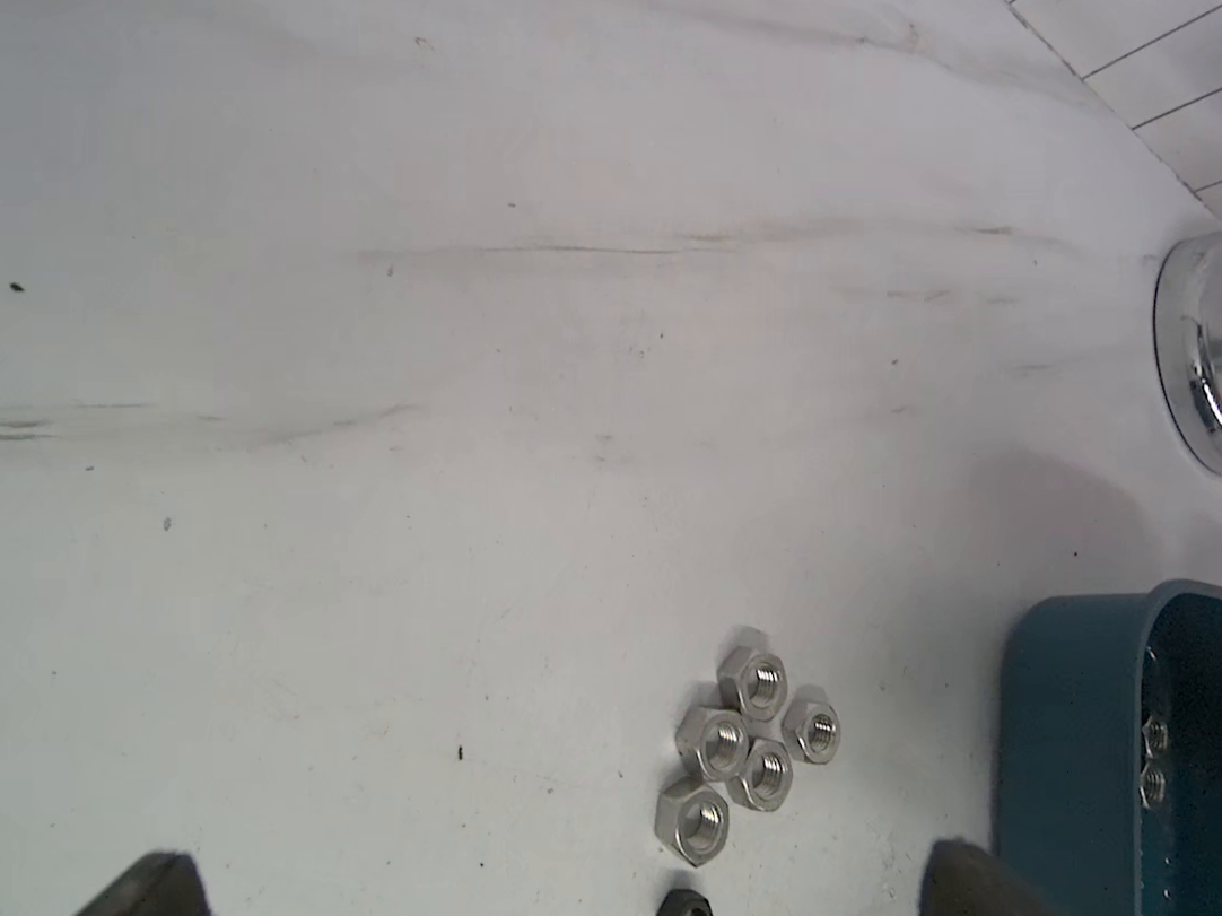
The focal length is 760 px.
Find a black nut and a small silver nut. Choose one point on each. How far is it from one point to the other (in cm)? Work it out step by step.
Black nut: at (687, 912), depth ≈ 26.8 cm
Small silver nut: at (695, 813), depth ≈ 28.3 cm
Offset across the image ≈ 2.7 cm
Depth offset = 28.3 − 26.8 = 1.5 cm
Total distance = √(offset across the image² + depth offset²) = √(2.7² + 1.5²) = 3.1 cm
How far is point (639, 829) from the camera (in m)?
0.27
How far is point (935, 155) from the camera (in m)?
0.39
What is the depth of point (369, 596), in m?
0.24
